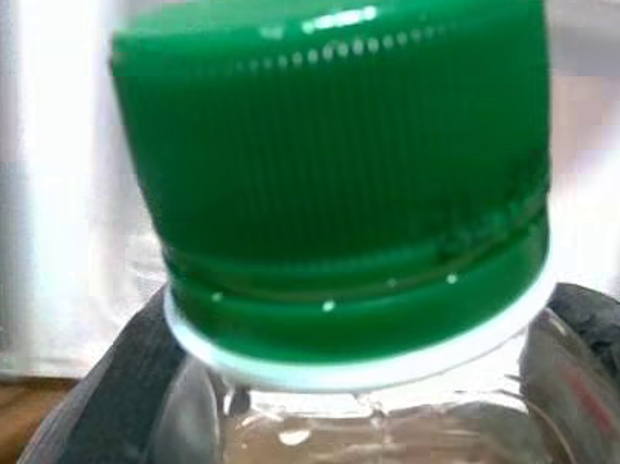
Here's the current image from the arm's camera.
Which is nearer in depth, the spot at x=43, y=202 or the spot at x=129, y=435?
The spot at x=129, y=435.

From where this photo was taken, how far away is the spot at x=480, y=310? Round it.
About 7 centimetres.

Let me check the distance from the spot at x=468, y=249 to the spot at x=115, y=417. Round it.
About 4 centimetres.

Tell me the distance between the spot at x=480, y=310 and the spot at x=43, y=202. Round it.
About 31 centimetres.

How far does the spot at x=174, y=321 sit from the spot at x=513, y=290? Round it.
About 4 centimetres.

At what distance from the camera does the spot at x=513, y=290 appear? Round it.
About 7 centimetres.

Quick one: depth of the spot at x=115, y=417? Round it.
About 6 centimetres.

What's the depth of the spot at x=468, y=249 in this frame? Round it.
About 6 centimetres.

